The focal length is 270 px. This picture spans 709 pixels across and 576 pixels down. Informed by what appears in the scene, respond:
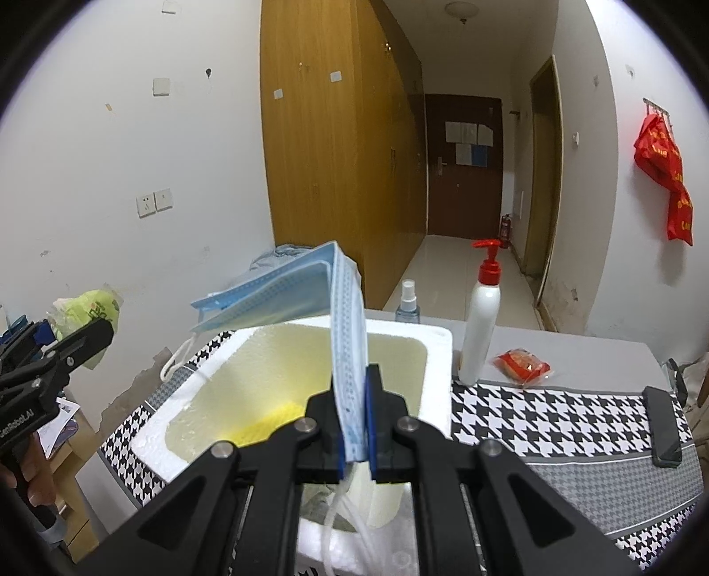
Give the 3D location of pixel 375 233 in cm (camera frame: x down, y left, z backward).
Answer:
(-41.6, -13.0, -162.7)

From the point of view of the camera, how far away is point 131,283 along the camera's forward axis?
31.37 inches

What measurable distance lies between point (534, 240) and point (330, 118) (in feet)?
7.185

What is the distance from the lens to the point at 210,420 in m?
0.162

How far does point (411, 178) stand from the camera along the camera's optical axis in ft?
7.941

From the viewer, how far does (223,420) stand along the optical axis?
17.6cm

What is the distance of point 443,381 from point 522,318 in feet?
6.563

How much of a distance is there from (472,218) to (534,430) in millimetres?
3636

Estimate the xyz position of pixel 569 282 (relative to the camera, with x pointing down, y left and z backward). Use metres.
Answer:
(-0.118, -1.315, -1.282)

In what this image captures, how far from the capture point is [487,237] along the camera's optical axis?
133.89 inches

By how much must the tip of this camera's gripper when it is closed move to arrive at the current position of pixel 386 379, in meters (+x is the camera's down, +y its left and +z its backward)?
(0.027, -0.024, -0.085)

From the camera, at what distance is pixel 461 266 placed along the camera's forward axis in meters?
2.678

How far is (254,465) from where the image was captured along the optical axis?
0.212 ft

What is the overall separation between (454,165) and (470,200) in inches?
20.38

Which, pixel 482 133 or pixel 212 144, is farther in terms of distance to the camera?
pixel 482 133

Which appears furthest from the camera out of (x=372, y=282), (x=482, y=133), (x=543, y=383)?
(x=482, y=133)

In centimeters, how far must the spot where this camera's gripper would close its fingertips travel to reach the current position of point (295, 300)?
4.8

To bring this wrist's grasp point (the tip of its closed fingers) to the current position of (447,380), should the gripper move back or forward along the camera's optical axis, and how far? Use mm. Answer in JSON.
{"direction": "forward", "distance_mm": 26}

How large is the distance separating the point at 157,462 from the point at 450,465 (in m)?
0.148

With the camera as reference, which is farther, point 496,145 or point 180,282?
point 496,145

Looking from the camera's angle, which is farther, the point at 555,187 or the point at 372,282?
the point at 555,187

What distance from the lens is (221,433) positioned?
173 millimetres

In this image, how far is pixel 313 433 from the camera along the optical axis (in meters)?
0.075

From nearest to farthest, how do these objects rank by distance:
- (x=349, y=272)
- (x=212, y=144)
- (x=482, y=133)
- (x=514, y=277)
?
(x=349, y=272), (x=212, y=144), (x=514, y=277), (x=482, y=133)

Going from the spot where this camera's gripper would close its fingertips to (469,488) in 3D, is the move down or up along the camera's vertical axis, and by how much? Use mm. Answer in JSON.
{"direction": "down", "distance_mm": 20}

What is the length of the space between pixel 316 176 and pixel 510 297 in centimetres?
180.3

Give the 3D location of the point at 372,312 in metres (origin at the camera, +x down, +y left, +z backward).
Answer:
(0.022, -0.035, -0.550)
